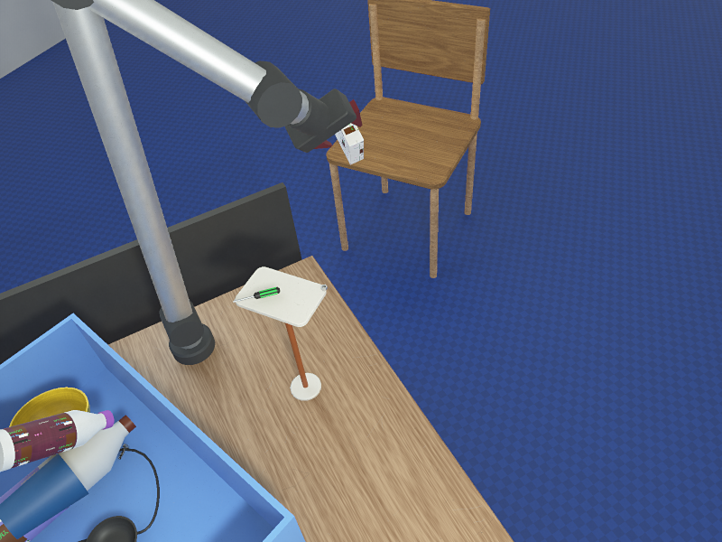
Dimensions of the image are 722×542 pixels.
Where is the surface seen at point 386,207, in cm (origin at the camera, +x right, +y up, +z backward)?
(11.0, 27.2, -253.9)

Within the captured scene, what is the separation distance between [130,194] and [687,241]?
6.860 feet

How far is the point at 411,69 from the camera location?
2116mm

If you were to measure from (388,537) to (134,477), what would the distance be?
468mm

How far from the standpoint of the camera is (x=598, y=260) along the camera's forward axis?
2.240 m

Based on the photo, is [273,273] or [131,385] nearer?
[273,273]

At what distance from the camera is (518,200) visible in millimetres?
2500

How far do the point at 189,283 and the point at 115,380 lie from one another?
1.068 ft

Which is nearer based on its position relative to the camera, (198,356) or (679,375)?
(198,356)

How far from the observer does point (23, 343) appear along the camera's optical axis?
1340 mm

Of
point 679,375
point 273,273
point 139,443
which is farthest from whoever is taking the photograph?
point 679,375

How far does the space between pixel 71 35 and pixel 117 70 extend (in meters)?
0.072

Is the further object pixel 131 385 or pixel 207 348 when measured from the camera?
pixel 207 348

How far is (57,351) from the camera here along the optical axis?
112.7 centimetres

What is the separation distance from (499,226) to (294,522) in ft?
5.829

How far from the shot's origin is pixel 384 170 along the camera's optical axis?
1973 millimetres

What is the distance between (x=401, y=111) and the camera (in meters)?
2.200

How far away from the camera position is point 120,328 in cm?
145.0

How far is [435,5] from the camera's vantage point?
1913 millimetres

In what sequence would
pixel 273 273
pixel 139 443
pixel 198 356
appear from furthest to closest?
1. pixel 198 356
2. pixel 139 443
3. pixel 273 273

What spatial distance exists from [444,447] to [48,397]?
2.350 feet

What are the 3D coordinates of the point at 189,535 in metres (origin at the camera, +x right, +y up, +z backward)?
(-0.288, -0.442, -0.994)

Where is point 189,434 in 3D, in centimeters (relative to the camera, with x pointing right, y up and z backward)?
(-28.7, -27.4, -99.2)
